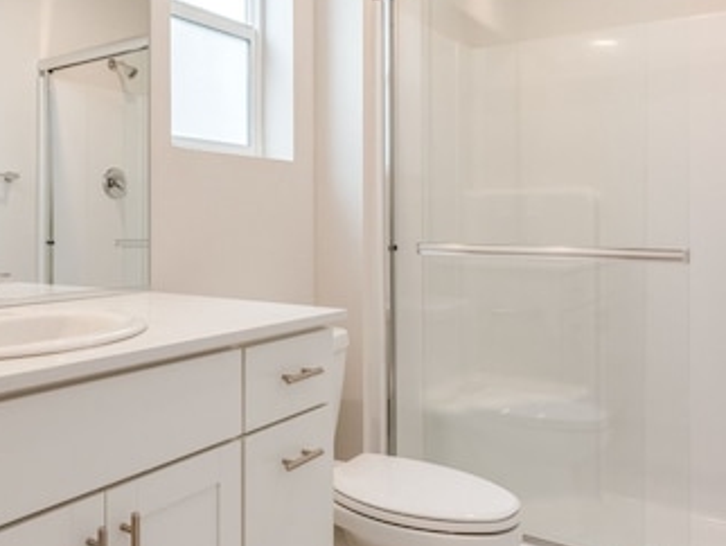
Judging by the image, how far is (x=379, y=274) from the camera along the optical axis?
2.33m

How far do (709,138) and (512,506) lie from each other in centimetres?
152

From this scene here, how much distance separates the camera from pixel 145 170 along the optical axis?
1722 millimetres

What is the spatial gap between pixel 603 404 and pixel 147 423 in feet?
5.38

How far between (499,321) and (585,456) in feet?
1.49

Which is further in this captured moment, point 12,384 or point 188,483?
point 188,483

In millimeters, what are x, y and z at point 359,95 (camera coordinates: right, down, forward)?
(-21, -554, 2252)

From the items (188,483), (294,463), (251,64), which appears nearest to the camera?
(188,483)

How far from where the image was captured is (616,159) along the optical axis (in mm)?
2172

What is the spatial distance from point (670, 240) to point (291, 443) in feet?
4.44

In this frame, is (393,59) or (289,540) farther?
(393,59)

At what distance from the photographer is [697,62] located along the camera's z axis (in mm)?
2572

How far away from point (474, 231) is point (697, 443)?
3.36 ft

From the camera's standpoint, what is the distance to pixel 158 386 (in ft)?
3.32

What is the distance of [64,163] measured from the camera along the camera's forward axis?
1.51 m

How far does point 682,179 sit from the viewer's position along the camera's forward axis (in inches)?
86.8

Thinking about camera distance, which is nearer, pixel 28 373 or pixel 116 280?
pixel 28 373

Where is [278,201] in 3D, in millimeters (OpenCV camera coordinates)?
(-267, -219, 2176)

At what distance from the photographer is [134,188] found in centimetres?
170

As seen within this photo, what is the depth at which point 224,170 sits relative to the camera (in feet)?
6.43

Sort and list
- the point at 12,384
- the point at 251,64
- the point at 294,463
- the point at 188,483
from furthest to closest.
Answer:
the point at 251,64, the point at 294,463, the point at 188,483, the point at 12,384

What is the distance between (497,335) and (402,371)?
314 millimetres

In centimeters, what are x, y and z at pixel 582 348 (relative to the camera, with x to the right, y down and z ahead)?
(63, 22, 228)
